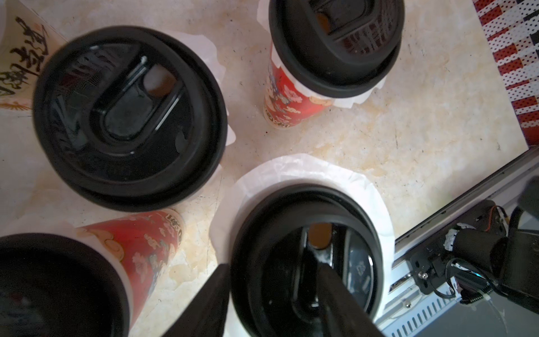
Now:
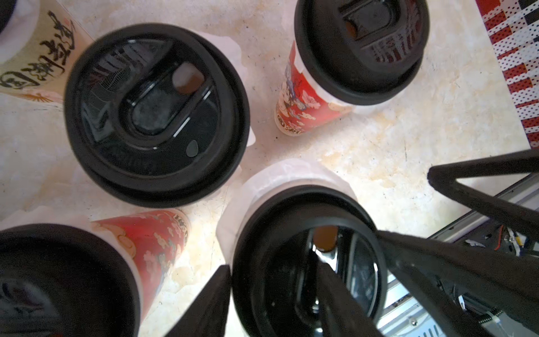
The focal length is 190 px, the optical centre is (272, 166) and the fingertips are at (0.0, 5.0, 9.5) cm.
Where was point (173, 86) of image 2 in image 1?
[145, 89]
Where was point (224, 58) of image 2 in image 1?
[197, 58]
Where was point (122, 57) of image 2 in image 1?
[90, 63]
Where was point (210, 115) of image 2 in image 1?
[184, 117]
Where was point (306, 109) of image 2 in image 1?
[290, 103]
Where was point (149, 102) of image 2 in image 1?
[121, 107]
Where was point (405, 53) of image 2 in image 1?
[380, 43]
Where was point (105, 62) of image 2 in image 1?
[72, 69]
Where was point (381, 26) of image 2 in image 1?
[355, 17]
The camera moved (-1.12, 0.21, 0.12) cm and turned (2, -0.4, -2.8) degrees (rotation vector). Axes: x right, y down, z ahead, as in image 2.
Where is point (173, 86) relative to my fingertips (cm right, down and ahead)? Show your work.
Same point in image 1: (145, 89)
Lens distortion: small
Without the rotation = (145, 89) rotated by (-2, 0.4, 2.8) degrees = (152, 91)
Parallax in x = 152 - 173 = -21 px
Pixels from centre = 152 - 272 = -120 px
Depth = (focal length * move right - pixels from centre * move ahead) / parallax = (190 * (-1.12) - (-120) * 0.12) / (-21) = (-212.8 - (-14.4)) / (-21) = -198.4 / (-21) = 9.4 cm
Right of the camera: about -5.0 cm
Down from the camera: about -3.8 cm
From the fingertips = (right, down, depth) - fingertips = (-5.0, -3.8, 9.4) - (0.0, 5.0, 9.5) = (-5.0, -8.8, -0.1) cm
Between the fingers? no
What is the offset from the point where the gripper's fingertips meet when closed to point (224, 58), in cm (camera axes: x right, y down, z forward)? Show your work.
Same point in image 1: (197, 58)
Lens distortion: small
Without the rotation = (197, 58) rotated by (-2, 0.4, 2.8) degrees = (205, 63)
Parallax in x = 205 - 224 = -19 px
Pixels from centre = 205 - 272 = -67 px
Depth = (focal length * move right - pixels from centre * move ahead) / parallax = (190 * (-1.12) - (-67) * 0.12) / (-19) = (-212.8 - (-8.04)) / (-19) = -204.76 / (-19) = 10.8 cm
Right of the camera: about -2.7 cm
Down from the camera: about -5.8 cm
From the fingertips = (right, down, depth) - fingertips = (-2.7, -5.8, 10.8) - (0.0, 5.0, 9.5) = (-2.7, -10.8, 1.3) cm
Between the fingers? no
